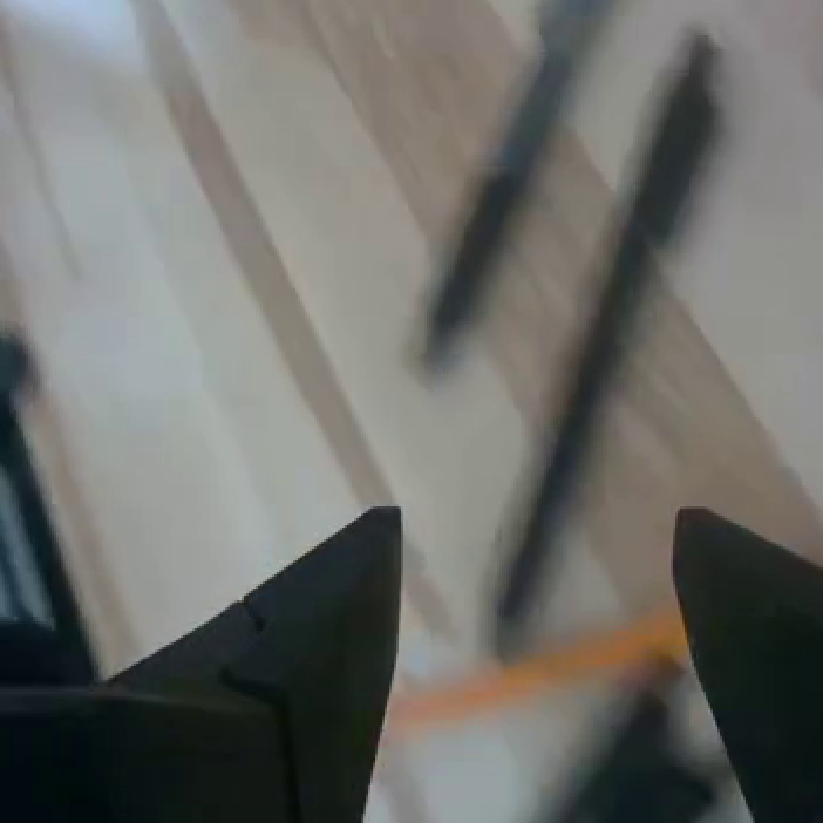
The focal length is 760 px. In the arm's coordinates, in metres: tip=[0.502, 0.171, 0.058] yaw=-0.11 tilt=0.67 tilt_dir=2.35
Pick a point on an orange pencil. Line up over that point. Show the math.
Orange pencil: at (533, 667)
Where the gripper would land: (674, 502)
Error right in the picture ~ -0.033 m
Error up in the picture ~ -0.039 m
Picture right, in the arm's axes = (cos(yaw), sin(yaw)) = (cos(-0.11), sin(-0.11)) = (0.994, -0.110)
Picture up, in the arm's axes = (-sin(yaw), cos(yaw)) = (0.110, 0.994)
Move = error right * picture right + error up * picture up = -0.033 * (0.994, -0.110) + (-0.039) * (0.110, 0.994) = (-0.037, -0.035) m
Target = tip + move = (0.502, 0.171) + (-0.037, -0.035) = (0.465, 0.136) m
Distance to move = sqrt((-0.037)**2 + (-0.035)**2) = 0.051 m
Lined up before the move (within 0.02 m)? 0.051 >= 0.02, so no
